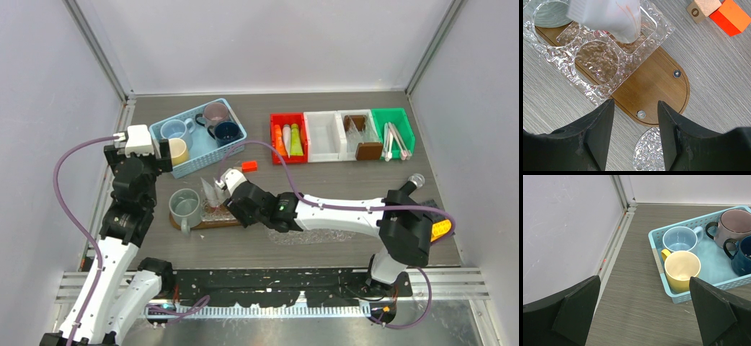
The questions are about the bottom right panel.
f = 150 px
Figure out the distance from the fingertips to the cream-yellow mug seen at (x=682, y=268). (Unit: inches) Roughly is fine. Distance is 10 inches.
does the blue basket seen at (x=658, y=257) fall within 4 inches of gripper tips No
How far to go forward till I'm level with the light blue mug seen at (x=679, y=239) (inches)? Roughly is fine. I'd say 10 inches.
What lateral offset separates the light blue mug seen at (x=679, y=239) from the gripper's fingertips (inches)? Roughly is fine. 4 inches right to line up with the light blue mug seen at (x=679, y=239).
